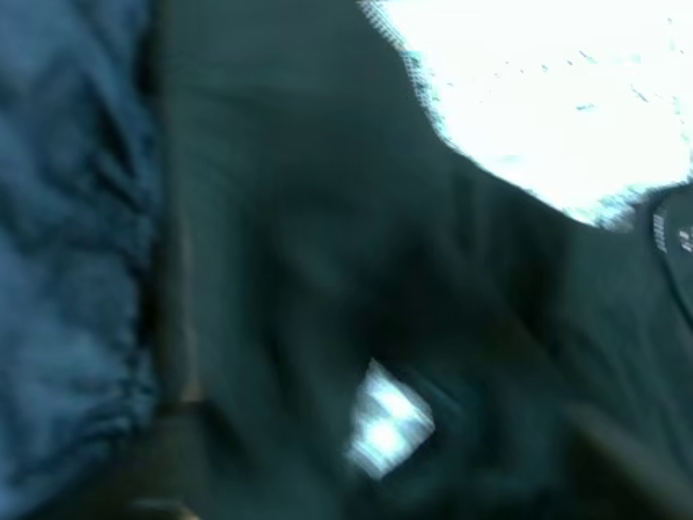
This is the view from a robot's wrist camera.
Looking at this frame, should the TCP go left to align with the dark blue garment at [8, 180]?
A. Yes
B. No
A
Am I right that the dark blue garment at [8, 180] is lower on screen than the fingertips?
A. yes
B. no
B
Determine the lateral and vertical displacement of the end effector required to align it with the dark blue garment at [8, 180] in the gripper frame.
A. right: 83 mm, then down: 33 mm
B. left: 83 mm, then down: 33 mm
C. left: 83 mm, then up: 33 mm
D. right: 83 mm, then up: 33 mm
C
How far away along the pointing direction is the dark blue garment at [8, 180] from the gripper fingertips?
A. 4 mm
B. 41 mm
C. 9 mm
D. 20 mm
B
